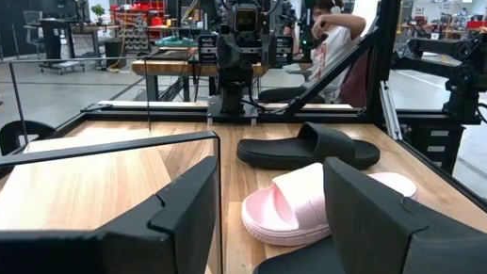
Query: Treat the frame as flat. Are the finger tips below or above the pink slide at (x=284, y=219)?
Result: above
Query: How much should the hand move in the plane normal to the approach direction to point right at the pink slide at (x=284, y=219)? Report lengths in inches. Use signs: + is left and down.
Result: -1.3, 7.3
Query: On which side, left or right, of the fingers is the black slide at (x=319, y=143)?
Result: right
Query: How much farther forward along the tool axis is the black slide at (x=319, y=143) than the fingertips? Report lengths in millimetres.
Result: 379
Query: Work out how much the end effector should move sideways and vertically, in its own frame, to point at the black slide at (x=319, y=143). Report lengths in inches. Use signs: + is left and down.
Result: -4.4, 6.3
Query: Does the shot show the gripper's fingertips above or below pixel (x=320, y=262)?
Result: above
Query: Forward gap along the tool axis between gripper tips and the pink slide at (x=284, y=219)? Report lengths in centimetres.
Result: 21.1
